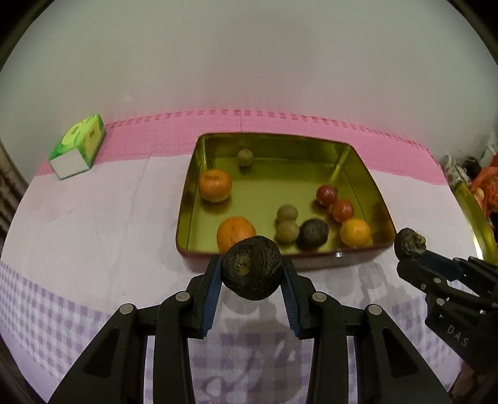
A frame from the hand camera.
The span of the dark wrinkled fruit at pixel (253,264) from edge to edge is 36mm.
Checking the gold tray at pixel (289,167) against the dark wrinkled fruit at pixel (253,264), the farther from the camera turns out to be the gold tray.
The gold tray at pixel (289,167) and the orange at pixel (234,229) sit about 160mm from each other.
